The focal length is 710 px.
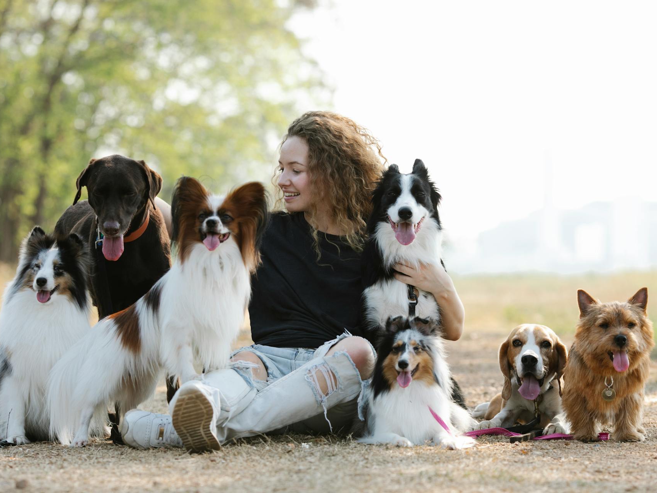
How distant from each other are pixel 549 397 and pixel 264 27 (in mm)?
18448

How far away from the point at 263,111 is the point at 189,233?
60.5ft

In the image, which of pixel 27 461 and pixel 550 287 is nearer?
pixel 27 461

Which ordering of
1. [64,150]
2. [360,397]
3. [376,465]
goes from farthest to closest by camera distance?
[64,150], [360,397], [376,465]

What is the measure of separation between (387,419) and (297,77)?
63.6 feet

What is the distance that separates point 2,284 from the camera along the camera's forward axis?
14.7 metres

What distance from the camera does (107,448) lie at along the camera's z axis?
151 inches

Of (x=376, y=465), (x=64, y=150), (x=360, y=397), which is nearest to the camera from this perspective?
(x=376, y=465)

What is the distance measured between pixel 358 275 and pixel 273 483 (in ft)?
6.08

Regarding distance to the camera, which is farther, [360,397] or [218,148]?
[218,148]

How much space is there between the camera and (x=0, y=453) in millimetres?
3737

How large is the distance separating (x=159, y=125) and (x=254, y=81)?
3170 millimetres

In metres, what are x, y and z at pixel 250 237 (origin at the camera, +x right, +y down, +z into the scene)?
(-0.42, -0.05, 3.79)

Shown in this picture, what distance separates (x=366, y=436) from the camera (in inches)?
157

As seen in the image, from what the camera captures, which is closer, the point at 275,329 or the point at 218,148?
the point at 275,329

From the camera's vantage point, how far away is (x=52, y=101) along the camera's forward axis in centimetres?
1836

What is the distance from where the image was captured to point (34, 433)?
413cm

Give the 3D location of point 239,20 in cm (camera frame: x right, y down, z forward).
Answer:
(-257, -652, 2050)

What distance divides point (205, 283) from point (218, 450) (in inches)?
33.6

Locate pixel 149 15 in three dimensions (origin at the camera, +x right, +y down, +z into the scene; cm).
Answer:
(-479, -618, 1900)

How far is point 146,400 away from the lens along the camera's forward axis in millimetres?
4196

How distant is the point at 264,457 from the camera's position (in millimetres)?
3514

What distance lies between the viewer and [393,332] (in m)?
3.91
